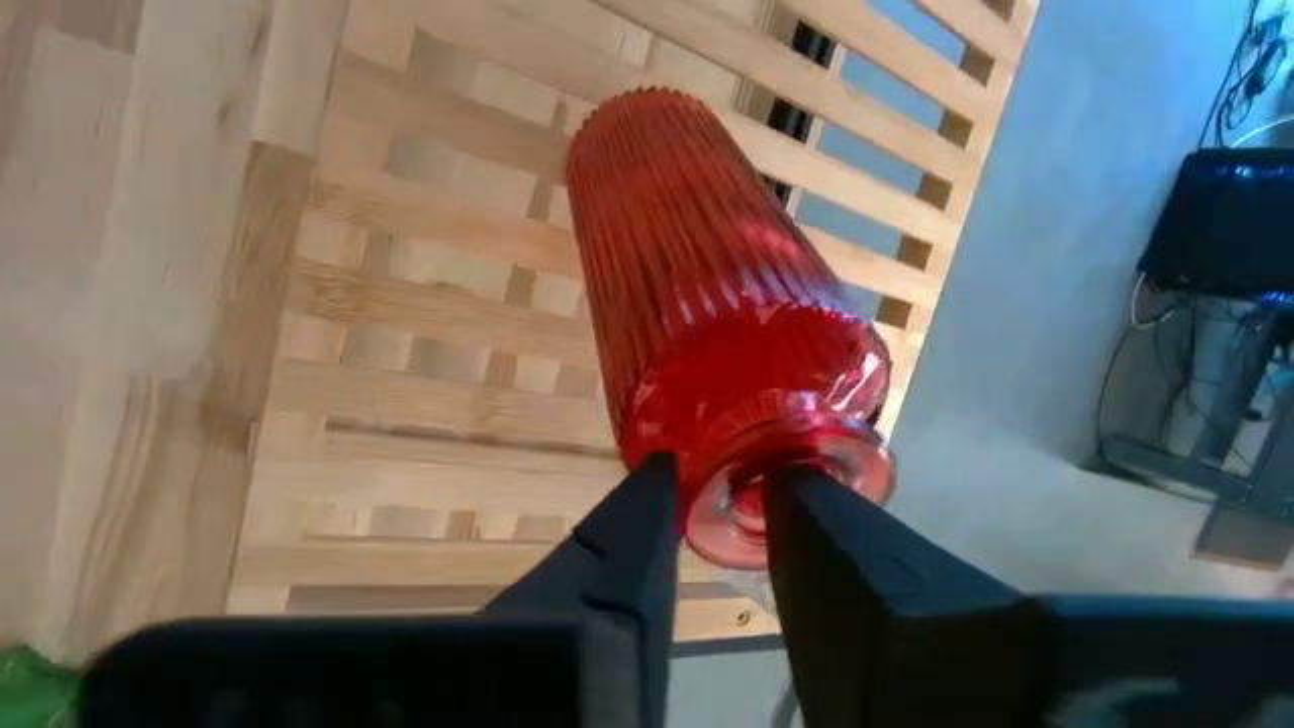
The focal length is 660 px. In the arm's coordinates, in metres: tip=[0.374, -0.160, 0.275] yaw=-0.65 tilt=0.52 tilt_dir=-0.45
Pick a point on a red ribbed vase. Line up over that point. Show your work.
Red ribbed vase: at (706, 304)
Going straight down, the gripper lands at: (514, 342)
Gap right in the picture: about 0.001 m
Gap up in the picture: about 0.027 m
Picture right, in the arm's axes = (cos(yaw), sin(yaw)) = (cos(-0.65), sin(-0.65)) = (0.796, -0.605)
Picture up, in the arm's axes = (-sin(yaw), cos(yaw)) = (0.605, 0.796)
Move = gap right * picture right + gap up * picture up = 0.001 * (0.796, -0.605) + 0.027 * (0.605, 0.796) = (0.017, 0.021) m
Target = tip + move = (0.374, -0.160) + (0.017, 0.021) = (0.391, -0.139) m
Length of the move = sqrt(0.017^2 + 0.021^2) = 0.027 m
Lined up to begin with (within 0.02 m)? 0.027 >= 0.02, so no
